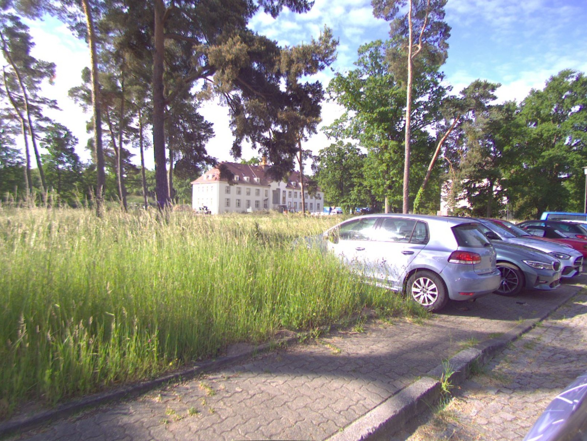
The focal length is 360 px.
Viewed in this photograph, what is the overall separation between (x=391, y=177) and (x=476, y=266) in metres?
53.1

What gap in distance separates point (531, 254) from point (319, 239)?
4460mm

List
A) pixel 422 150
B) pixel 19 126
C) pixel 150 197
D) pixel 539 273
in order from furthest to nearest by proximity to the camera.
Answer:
pixel 150 197
pixel 422 150
pixel 19 126
pixel 539 273

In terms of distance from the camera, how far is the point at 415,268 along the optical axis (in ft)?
20.2

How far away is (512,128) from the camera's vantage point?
57313 millimetres

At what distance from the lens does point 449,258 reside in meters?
5.62

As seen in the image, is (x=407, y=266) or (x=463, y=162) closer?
(x=407, y=266)

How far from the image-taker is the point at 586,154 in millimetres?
59313

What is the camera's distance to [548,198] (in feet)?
208

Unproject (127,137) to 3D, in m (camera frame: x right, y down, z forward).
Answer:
(-23.45, -11.31, 50.18)

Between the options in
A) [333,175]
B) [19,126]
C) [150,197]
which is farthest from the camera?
[333,175]

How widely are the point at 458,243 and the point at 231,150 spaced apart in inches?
390

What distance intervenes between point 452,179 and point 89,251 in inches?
2173

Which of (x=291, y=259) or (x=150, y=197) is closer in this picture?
(x=291, y=259)

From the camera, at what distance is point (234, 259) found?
185 inches

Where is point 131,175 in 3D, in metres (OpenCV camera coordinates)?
(-23.54, -6.37, 51.82)

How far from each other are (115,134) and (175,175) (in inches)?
365

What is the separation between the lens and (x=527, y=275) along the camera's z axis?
23.5 feet

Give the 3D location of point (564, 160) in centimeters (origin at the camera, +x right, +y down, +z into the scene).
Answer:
(4379, -946, 6132)

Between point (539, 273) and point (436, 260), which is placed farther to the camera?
point (539, 273)

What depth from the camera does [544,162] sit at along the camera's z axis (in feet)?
213

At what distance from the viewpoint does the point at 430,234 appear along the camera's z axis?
5.95 meters

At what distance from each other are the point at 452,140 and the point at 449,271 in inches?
2096
